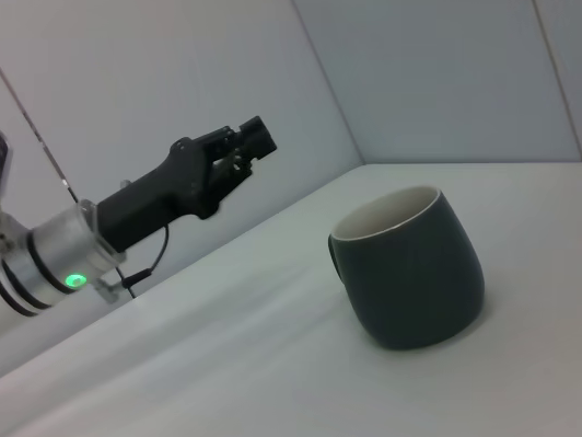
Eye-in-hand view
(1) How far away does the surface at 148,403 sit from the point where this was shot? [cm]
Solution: approximately 55.3 centimetres
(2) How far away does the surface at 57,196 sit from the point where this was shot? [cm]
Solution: approximately 82.5 centimetres
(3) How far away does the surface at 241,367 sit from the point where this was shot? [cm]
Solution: approximately 54.0 centimetres
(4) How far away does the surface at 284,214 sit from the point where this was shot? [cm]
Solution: approximately 92.0 centimetres
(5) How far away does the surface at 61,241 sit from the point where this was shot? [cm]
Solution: approximately 52.1 centimetres
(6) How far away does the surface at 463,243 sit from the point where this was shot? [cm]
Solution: approximately 45.1 centimetres
